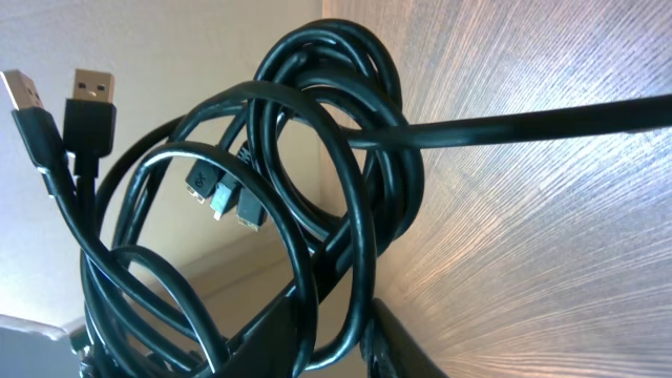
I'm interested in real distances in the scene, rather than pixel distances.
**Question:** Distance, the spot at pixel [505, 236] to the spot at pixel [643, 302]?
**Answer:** Approximately 4.5 inches

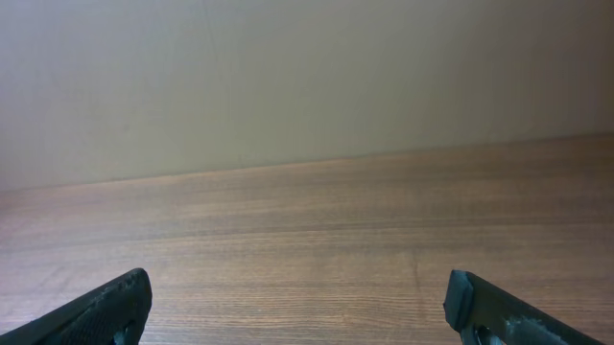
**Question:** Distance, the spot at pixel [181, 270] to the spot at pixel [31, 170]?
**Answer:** Approximately 23.6 inches

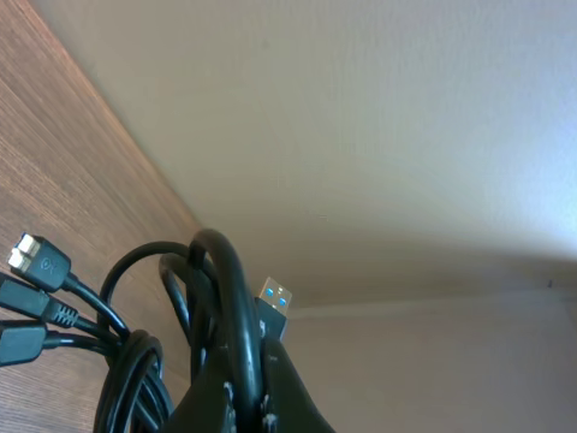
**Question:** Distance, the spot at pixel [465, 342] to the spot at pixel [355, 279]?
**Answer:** Approximately 10.1 inches

